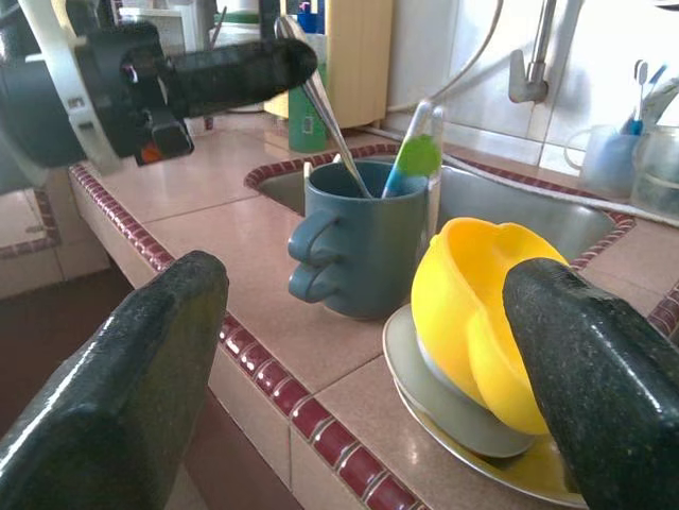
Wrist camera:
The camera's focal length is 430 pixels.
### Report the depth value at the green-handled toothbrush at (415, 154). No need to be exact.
Maybe 27 centimeters.

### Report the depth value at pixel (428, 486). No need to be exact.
Maybe 19 centimeters.

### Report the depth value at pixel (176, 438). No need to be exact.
Maybe 7 centimeters.

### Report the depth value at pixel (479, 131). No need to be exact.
Maybe 73 centimeters.

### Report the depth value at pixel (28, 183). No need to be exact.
Maybe 19 centimeters.

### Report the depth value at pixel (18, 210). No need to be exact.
Maybe 65 centimeters.

